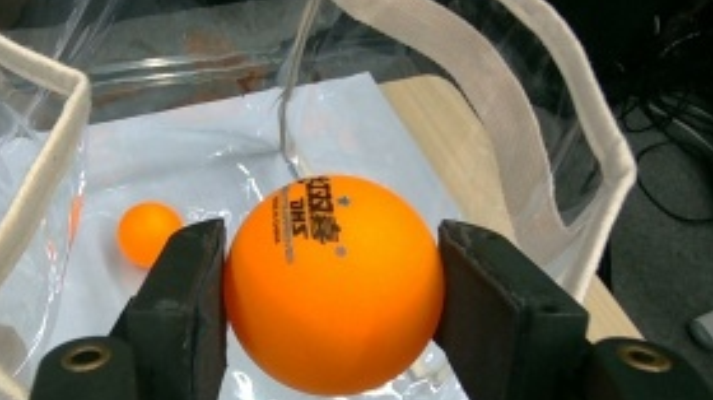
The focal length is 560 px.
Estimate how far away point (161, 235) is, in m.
0.328
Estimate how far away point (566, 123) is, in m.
0.209
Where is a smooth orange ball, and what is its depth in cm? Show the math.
Pixel: (151, 222)
Endpoints: (126, 254), (165, 204)
Size in pixels = sqrt((165 - 126)^2 + (254 - 204)^2) = 63 px
Actual size: about 3.8 cm
Distance = focal length * actual size / size in pixels = 560 * 3.8 / 63 = 33.8 cm
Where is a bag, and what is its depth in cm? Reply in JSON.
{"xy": [182, 64], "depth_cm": 33.8}
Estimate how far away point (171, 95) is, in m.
0.380
